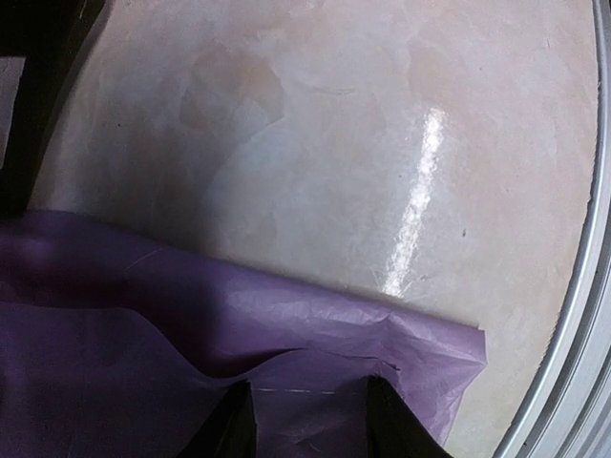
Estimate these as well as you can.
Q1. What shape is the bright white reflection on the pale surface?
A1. It is a long, narrow streak.

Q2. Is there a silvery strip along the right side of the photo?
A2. Yes, there is one.

Q3. Where along the depth axis is the spot at pixel (192, 316), counting from the camera, in metres? A rough figure will do.
A3. approximately 0.09 m

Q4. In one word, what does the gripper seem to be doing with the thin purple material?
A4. Grasping

